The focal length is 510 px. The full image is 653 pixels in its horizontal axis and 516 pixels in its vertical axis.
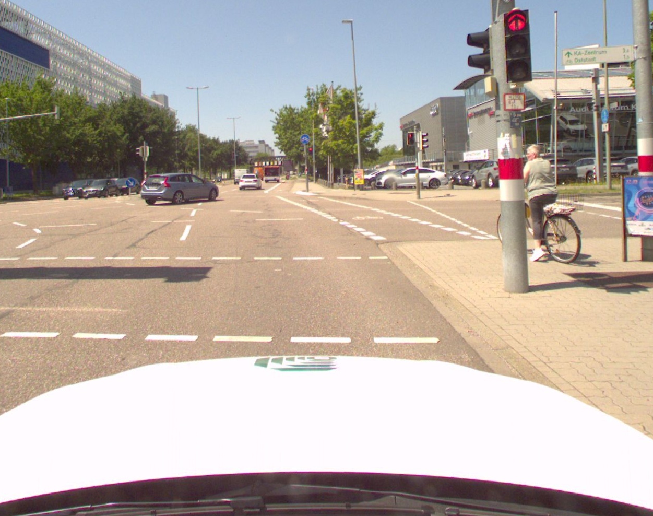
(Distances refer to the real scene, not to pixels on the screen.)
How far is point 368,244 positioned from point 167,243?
411 centimetres

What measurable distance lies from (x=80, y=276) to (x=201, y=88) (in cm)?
4528

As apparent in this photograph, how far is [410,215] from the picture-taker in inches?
596

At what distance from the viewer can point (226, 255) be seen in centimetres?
887

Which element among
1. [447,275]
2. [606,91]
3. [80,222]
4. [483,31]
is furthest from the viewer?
[606,91]

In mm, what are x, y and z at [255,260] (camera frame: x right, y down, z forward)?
(-1163, 26, 8301)

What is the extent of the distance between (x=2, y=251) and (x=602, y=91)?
4456 centimetres

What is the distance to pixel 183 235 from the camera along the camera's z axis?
11525mm

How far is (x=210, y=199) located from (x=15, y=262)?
56.1 feet

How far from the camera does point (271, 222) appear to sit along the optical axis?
1395 centimetres

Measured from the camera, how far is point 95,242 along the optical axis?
34.8 feet

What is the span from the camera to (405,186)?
32.6 meters

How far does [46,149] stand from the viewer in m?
55.3

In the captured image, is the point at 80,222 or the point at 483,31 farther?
the point at 80,222

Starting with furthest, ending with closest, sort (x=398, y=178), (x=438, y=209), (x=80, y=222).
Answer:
(x=398, y=178), (x=438, y=209), (x=80, y=222)

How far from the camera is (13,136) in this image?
49486mm

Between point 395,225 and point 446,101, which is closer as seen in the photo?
point 395,225

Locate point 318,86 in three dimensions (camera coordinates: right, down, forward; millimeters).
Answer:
(-1059, -21799, 63272)

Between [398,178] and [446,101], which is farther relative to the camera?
[446,101]

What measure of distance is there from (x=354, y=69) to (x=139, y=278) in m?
25.0

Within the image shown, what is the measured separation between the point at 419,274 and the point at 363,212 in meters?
9.28

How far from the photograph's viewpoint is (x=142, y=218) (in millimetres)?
16067

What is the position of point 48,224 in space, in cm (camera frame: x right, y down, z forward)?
(-831, -94, 1463)
